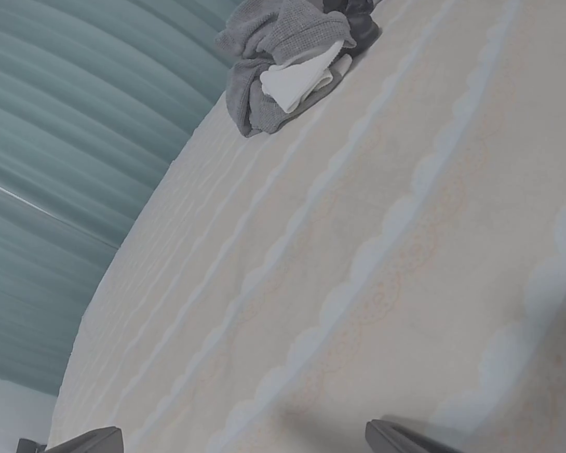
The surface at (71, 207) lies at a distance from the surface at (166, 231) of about 1.22 meters.
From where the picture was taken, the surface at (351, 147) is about 0.20 meters away.
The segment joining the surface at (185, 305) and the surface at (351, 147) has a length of 0.21 meters.
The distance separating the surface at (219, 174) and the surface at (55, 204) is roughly 1.39 meters.
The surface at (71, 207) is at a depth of 1.25 meters.
